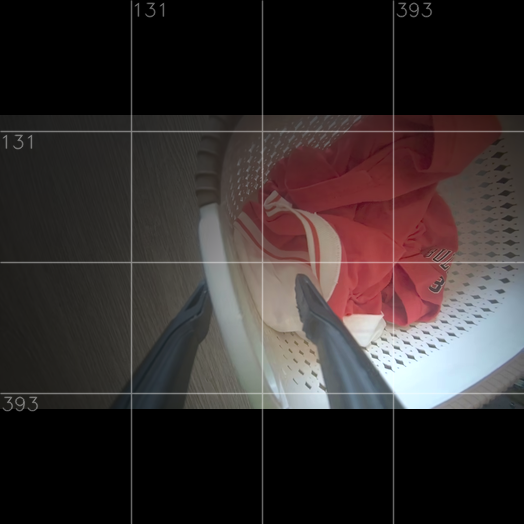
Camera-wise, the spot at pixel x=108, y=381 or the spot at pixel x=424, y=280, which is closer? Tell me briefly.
the spot at pixel x=424, y=280
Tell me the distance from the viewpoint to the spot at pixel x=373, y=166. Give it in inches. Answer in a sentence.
It's 6.7 inches away.
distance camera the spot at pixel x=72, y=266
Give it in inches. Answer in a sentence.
That's 8.8 inches.
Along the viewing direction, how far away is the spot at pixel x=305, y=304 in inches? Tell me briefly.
Close to 3.3 inches.
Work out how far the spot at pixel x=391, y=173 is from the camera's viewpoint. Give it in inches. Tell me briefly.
Roughly 6.6 inches from the viewpoint.
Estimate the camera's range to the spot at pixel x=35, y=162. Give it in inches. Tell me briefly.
Roughly 8.3 inches from the viewpoint.
